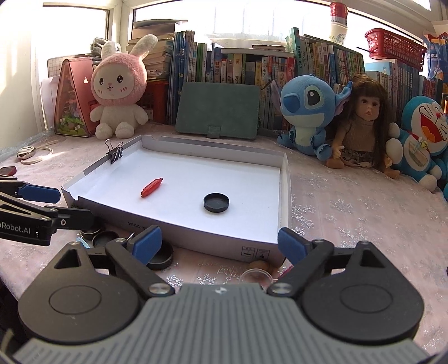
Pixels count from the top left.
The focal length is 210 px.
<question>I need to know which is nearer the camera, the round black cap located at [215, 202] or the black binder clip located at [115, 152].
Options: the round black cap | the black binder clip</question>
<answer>the round black cap</answer>
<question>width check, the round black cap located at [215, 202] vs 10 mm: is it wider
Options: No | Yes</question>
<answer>Yes</answer>
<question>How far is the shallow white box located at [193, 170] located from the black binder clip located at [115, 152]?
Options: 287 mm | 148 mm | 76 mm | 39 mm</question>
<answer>148 mm</answer>
